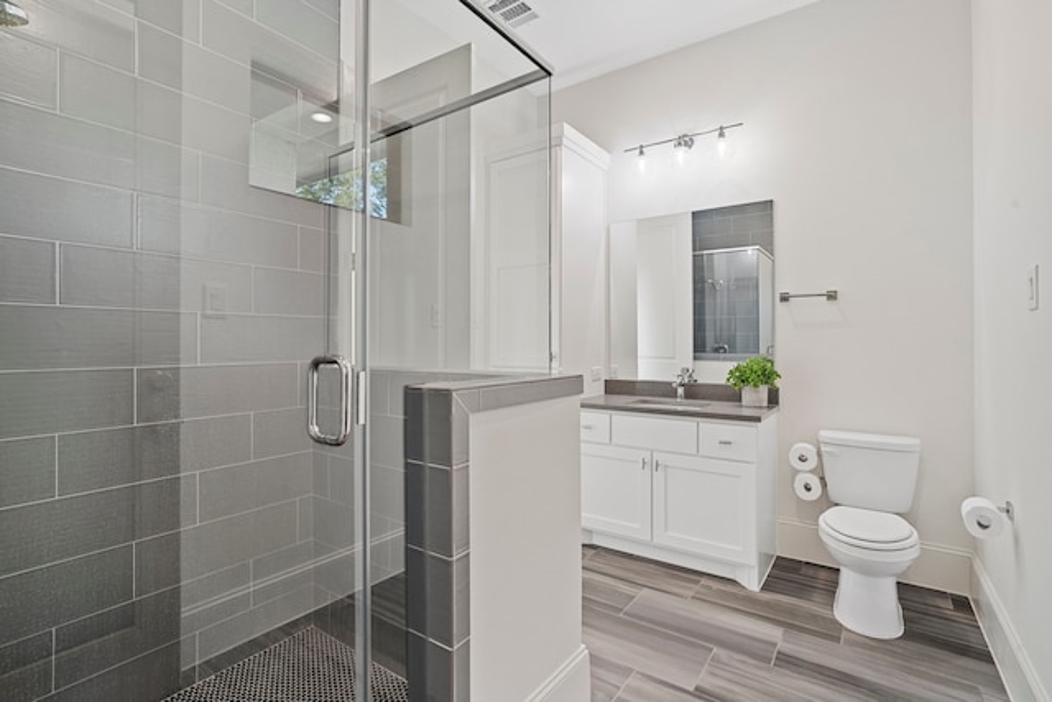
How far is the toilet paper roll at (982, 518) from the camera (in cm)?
174.1
